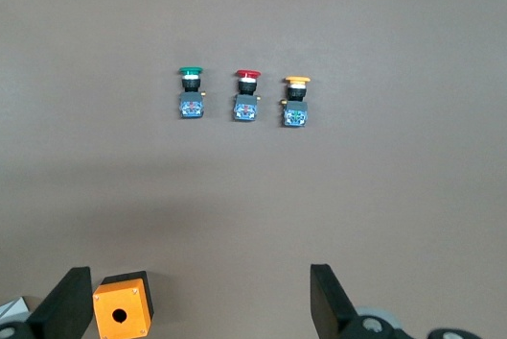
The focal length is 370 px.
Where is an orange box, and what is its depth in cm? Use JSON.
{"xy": [122, 299], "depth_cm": 55.4}
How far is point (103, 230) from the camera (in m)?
0.610
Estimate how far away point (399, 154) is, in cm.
61.0
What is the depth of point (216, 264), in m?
0.617
